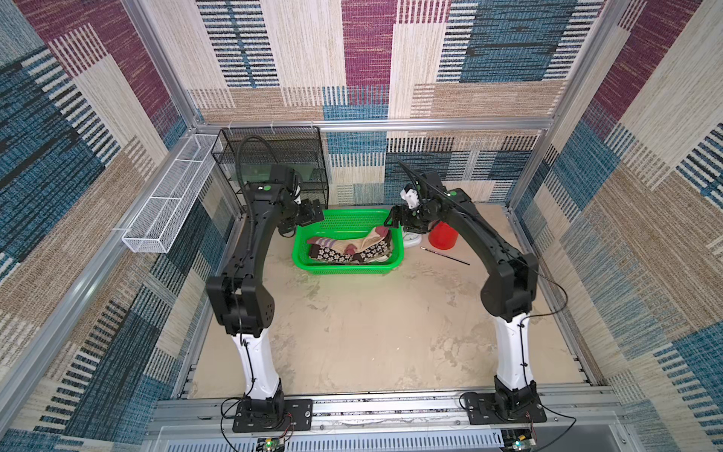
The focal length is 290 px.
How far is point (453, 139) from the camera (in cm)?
103.2
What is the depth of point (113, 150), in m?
0.654
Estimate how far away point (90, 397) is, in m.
0.587
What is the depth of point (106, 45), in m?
0.635
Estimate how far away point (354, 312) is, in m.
0.942
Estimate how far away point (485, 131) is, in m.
1.010
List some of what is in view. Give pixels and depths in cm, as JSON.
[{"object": "aluminium base rail", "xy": [576, 421], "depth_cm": 67.1}]
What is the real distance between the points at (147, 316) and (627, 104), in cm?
133.7
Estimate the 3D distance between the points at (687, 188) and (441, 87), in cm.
62.9
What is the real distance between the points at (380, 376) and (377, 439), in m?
0.149
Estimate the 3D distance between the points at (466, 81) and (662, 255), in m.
0.664
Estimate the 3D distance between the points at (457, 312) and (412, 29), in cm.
83.1
